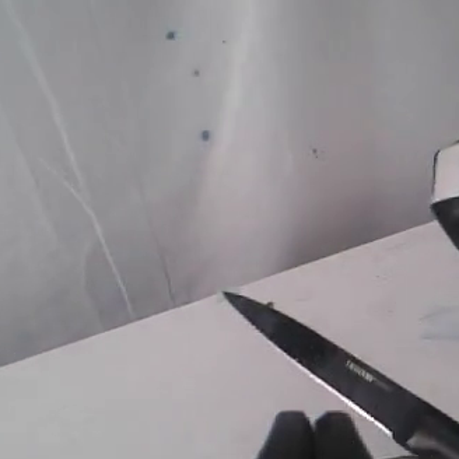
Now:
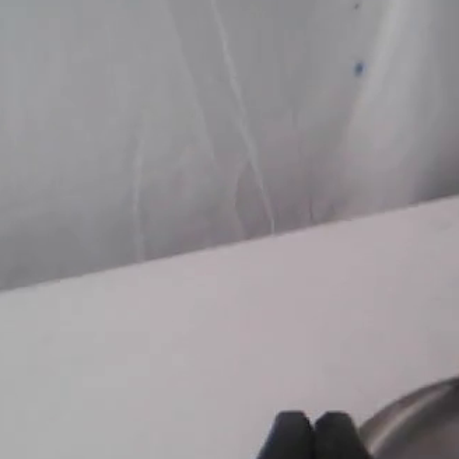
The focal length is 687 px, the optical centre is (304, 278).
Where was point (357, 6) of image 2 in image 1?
[195, 79]
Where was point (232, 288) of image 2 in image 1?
[87, 385]
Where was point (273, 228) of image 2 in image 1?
[130, 307]
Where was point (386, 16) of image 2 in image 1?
[227, 88]
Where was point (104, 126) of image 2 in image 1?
out of view
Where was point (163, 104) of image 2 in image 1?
out of view
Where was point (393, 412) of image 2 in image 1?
out of view
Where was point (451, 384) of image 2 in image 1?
out of view
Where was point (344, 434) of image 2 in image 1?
on the gripper
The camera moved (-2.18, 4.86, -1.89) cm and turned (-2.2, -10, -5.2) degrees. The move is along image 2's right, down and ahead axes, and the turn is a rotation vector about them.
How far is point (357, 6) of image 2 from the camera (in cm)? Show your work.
Same point in image 1: (195, 79)
Lens distortion: small
Corrected for the turn = (195, 79) rotated by (2.2, 10, 5.2) degrees = (335, 49)
Disparity in y = 49 - 6 = 43 px
Pixels from centre = 49 - 278 = -229 px
Depth = (focal length * move down - pixels from centre * move ahead) / disparity = (687 * 4.86 - (-229) * (-1.89)) / 43 = (3338.82 - 432.81) / 43 = 2906.01 / 43 = 67.6 cm
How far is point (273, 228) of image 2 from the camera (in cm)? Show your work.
Same point in image 1: (130, 307)
Lens distortion: small
Corrected for the turn = (130, 307) rotated by (2.2, 10, 5.2) degrees = (253, 270)
Disparity in y = 270 - 228 = 42 px
Pixels from centre = 270 - 278 = -8 px
Depth = (focal length * move down - pixels from centre * move ahead) / disparity = (687 * 4.86 - (-8) * (-1.89)) / 42 = (3338.82 - 15.12) / 42 = 3323.7 / 42 = 79.1 cm
